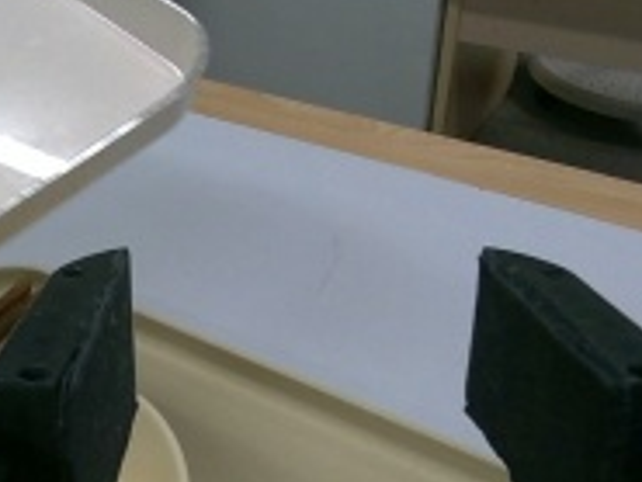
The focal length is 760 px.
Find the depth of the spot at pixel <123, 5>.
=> about 27.0 cm
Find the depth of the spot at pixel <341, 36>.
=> about 157.3 cm
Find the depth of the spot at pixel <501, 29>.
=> about 147.8 cm
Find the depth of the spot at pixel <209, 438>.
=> about 29.5 cm
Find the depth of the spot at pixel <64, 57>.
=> about 26.4 cm
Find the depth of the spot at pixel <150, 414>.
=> about 21.8 cm
